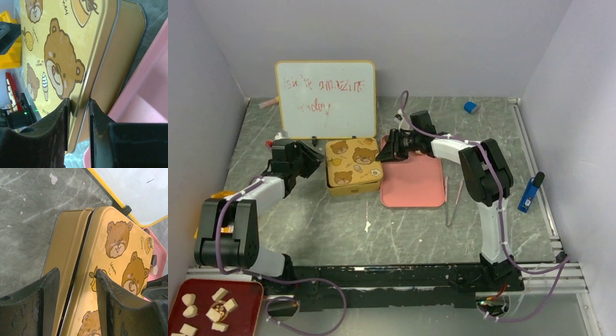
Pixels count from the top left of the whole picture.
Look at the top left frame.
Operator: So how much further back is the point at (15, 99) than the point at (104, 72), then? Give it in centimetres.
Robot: The distance from the camera to the point at (15, 99) minus the distance to the point at (104, 72) comes out to 51 cm.
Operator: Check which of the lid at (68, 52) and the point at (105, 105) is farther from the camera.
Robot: Of the lid at (68, 52) and the point at (105, 105), the one with the larger depth is the point at (105, 105).
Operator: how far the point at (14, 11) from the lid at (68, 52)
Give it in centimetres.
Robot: The distance of the point at (14, 11) from the lid at (68, 52) is about 52 cm.
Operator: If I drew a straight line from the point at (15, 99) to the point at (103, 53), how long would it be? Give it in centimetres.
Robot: The point at (103, 53) lies at a distance from the point at (15, 99) of about 61 cm.
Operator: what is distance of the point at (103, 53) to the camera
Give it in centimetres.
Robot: The depth of the point at (103, 53) is 12 cm.
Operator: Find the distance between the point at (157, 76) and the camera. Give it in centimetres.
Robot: The point at (157, 76) appears at a camera distance of 14 cm.
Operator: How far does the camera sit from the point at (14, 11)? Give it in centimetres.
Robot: The depth of the point at (14, 11) is 54 cm.
